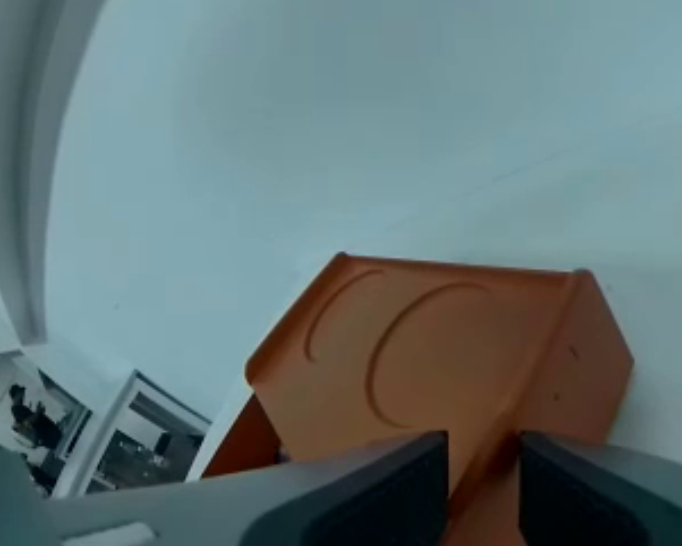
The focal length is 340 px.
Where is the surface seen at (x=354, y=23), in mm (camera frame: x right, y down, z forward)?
(-6, -268, 340)

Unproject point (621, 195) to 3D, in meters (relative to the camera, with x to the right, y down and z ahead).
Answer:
(0.228, -0.069, 0.216)

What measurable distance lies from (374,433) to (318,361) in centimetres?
7.3

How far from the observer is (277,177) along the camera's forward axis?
0.542 metres

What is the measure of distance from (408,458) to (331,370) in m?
0.108

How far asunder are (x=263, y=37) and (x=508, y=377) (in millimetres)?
455

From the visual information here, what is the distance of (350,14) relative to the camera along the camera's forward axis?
13.18 inches

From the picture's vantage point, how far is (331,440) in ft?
0.518

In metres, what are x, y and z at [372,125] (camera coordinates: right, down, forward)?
(0.031, -0.183, 0.419)

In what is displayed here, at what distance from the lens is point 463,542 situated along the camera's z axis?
95 millimetres

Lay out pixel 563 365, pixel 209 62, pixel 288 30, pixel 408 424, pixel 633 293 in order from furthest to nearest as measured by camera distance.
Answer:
pixel 209 62
pixel 288 30
pixel 633 293
pixel 408 424
pixel 563 365

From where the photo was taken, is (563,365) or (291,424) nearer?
(563,365)

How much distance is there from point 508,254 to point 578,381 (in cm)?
19.5

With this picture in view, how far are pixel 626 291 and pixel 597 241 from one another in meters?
0.059

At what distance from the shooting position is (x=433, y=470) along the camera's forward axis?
0.290ft

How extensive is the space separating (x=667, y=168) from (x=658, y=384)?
0.202 m

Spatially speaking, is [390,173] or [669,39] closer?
[669,39]

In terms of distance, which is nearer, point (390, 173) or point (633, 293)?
point (633, 293)

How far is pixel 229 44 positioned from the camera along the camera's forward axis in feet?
1.366

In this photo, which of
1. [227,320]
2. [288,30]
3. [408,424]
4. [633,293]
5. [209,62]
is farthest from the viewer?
[227,320]

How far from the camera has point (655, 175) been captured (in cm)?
19.8

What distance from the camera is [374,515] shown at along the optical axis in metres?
0.070

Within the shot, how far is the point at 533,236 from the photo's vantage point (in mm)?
273
